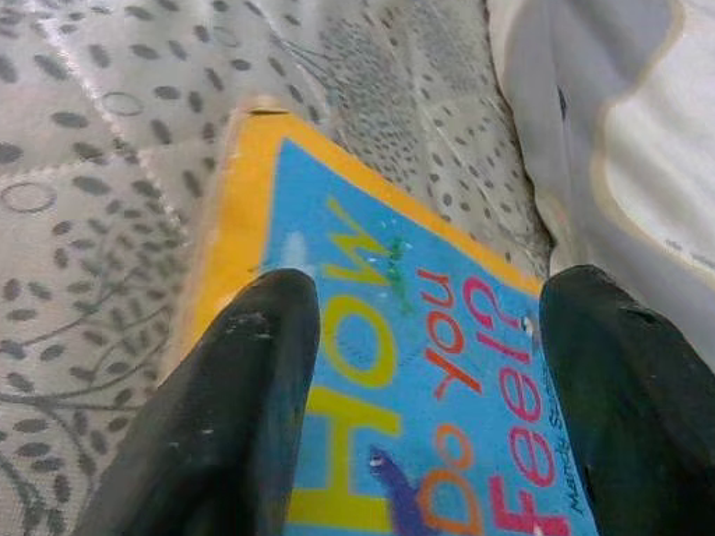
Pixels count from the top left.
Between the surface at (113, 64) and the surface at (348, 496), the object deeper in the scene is the surface at (113, 64).
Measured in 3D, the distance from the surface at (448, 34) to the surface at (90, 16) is 10.1 inches.
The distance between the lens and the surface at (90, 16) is 7.0 inches.
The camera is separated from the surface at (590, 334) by 3.1 inches.
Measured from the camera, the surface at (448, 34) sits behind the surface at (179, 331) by 9.0 inches.
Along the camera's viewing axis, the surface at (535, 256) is 12.2 inches out.
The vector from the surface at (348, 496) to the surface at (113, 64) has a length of 5.6 inches.
